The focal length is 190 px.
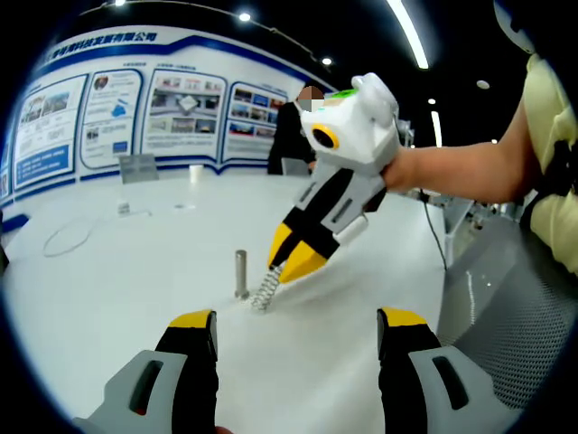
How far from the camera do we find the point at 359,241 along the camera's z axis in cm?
40.1

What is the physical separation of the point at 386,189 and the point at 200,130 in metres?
2.291

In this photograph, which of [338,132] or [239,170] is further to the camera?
[239,170]

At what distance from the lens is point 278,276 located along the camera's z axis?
0.185m

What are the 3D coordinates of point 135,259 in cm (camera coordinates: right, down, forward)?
(-24.2, 5.8, 21.6)

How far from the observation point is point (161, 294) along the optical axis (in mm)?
174

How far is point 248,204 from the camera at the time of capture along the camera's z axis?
0.565 meters

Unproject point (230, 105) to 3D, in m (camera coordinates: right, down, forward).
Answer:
(-0.772, -1.445, 1.974)

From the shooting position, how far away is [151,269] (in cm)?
20.8

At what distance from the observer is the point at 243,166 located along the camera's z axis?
8.135 ft

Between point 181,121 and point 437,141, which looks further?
point 437,141

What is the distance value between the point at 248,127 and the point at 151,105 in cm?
132.2

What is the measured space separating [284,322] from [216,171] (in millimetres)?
2366

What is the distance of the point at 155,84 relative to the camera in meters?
1.219

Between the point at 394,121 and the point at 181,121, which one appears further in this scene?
the point at 181,121

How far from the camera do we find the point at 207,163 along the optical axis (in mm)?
2084

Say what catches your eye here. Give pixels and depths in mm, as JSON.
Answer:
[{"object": "spring", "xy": [263, 293], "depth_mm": 186}, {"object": "pin", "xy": [241, 274], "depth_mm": 190}]

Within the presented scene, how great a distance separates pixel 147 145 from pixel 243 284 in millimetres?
2139
